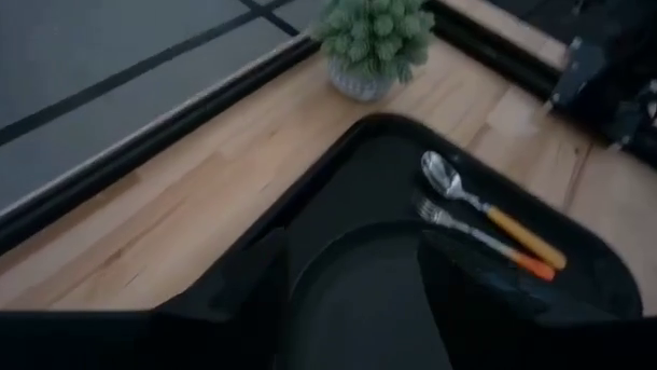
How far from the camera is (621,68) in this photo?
451 millimetres

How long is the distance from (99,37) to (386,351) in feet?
6.85

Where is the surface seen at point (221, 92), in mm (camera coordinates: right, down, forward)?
(-131, -113, 427)

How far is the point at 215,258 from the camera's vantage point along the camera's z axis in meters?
0.33

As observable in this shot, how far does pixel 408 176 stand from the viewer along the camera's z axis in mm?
419

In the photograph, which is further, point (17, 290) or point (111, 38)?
point (111, 38)

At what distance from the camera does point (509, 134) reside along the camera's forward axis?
19.42 inches

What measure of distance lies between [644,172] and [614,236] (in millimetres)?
152

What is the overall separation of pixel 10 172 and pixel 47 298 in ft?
4.59

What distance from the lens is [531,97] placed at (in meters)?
0.55

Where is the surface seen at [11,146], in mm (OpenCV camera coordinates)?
(-1242, -151, 1358)

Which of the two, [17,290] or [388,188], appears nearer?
[17,290]

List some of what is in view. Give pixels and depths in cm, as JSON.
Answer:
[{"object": "plate", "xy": [359, 314], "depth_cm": 31.9}]

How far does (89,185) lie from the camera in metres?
0.34

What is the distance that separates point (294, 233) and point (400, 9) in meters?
0.27

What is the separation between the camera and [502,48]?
0.59m

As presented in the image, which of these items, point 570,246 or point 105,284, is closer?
point 105,284

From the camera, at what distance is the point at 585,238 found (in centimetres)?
39.8
